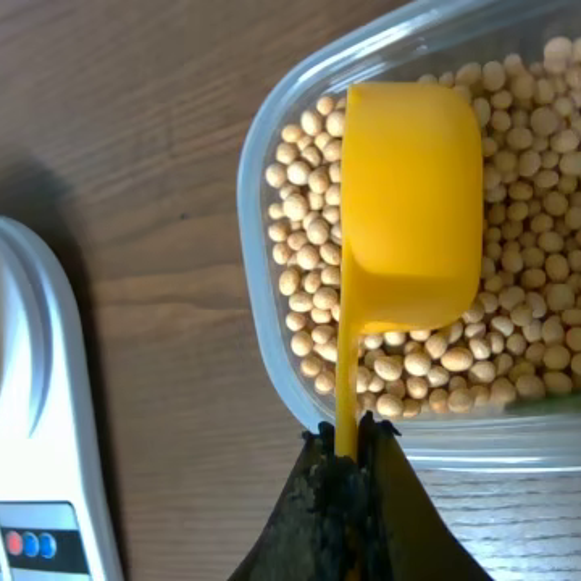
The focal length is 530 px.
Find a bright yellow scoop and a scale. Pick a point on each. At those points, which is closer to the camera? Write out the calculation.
Bright yellow scoop: at (412, 139), depth: about 11.2 cm
Scale: at (10, 510), depth: about 28.0 cm
Compare the depths: 11.2 < 28.0
Closer to the camera: bright yellow scoop
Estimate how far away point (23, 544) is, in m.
0.278
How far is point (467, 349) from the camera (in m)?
0.143
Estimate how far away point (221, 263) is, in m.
0.247
